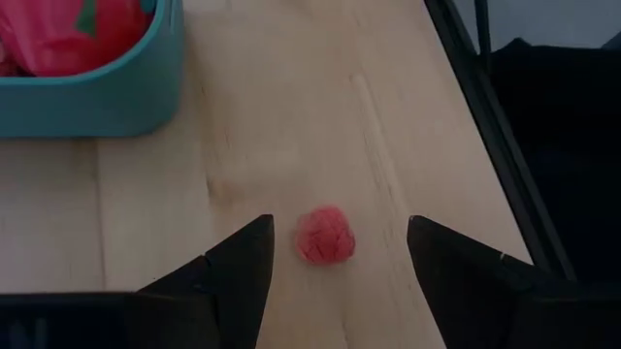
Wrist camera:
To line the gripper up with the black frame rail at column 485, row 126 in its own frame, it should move 9.2 cm to the right and 2.1 cm up.
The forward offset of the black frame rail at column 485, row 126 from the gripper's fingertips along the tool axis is 8.9 cm.
